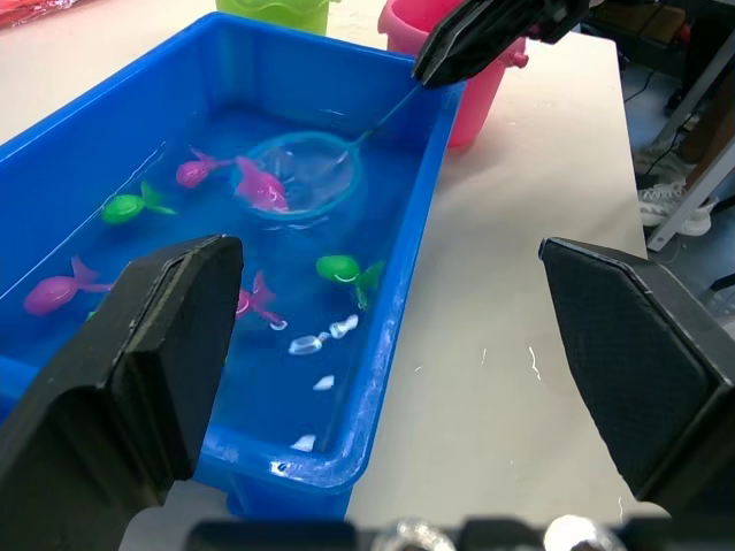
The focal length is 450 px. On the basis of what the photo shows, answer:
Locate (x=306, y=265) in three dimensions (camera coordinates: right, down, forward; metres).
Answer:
(-0.034, -0.006, 0.251)

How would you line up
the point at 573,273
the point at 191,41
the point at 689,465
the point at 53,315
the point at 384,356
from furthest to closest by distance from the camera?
1. the point at 191,41
2. the point at 53,315
3. the point at 384,356
4. the point at 573,273
5. the point at 689,465

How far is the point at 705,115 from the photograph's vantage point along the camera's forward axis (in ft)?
4.210

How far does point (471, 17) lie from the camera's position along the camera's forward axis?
0.227 m

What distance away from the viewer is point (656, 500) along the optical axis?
66 millimetres

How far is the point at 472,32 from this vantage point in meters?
0.228

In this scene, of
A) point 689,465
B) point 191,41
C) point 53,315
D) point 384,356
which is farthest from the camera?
point 191,41

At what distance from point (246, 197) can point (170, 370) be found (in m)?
0.223

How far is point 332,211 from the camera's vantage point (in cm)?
28.2

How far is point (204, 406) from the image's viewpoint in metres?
0.074

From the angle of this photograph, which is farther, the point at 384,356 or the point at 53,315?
the point at 53,315

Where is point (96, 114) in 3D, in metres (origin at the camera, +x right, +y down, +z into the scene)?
(-0.144, -0.086, 0.237)

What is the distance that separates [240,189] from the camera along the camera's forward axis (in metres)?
0.273

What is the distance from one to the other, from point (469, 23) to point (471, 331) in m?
0.161

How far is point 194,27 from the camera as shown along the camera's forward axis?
0.299m

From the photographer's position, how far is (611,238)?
0.337 meters

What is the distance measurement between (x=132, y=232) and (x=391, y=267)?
0.519 feet

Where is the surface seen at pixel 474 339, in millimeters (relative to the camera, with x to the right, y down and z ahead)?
(59, 36, 250)

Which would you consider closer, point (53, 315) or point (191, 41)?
point (53, 315)

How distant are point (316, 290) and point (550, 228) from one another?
0.634 ft

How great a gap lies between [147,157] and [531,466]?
284mm

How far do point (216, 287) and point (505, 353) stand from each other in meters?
0.203

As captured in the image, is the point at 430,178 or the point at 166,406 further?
the point at 430,178
